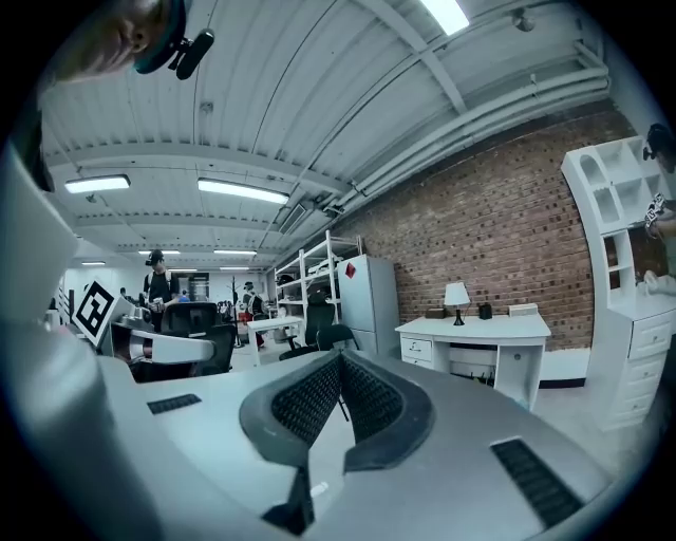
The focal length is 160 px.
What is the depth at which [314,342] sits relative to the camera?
6.252ft

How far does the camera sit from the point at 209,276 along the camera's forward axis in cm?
417.0

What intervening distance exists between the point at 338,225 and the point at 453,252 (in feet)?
7.223

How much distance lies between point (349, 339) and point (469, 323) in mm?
1234

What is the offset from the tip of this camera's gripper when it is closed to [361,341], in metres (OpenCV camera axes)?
(0.243, 0.757, 1.637)

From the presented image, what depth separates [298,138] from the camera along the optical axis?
1.524 metres

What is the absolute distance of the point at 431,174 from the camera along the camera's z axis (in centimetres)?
162.6

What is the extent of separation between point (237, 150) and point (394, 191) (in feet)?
7.061

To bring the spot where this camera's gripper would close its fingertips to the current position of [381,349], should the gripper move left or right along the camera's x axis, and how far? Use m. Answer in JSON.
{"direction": "right", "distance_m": 0.463}

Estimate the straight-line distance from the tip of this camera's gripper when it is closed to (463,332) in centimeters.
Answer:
133.6

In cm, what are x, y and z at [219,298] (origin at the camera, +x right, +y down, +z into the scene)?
(-383.9, 84.0, 425.8)

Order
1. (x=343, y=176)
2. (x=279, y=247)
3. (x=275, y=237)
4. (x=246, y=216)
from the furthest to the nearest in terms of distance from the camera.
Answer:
1. (x=279, y=247)
2. (x=275, y=237)
3. (x=246, y=216)
4. (x=343, y=176)

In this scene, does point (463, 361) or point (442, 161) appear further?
point (442, 161)

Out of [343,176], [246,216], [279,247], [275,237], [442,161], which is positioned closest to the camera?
[442,161]

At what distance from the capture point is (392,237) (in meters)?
2.135

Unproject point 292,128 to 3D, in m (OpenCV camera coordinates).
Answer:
(-0.545, -1.588, 1.367)

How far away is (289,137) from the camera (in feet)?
4.889

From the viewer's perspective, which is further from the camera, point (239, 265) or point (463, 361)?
point (239, 265)

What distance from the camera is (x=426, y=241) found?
174.9cm

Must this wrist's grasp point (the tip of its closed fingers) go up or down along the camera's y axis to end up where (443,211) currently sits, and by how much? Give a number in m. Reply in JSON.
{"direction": "up", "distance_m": 0.731}

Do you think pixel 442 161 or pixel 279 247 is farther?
pixel 279 247

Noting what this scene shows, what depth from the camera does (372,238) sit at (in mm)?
2436

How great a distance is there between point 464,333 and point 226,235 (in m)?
5.095

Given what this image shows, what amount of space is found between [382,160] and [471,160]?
118.8 cm

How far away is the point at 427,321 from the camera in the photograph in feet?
4.910

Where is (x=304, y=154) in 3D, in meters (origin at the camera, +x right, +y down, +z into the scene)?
(-0.480, -1.536, 1.788)

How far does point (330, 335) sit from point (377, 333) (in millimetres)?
517
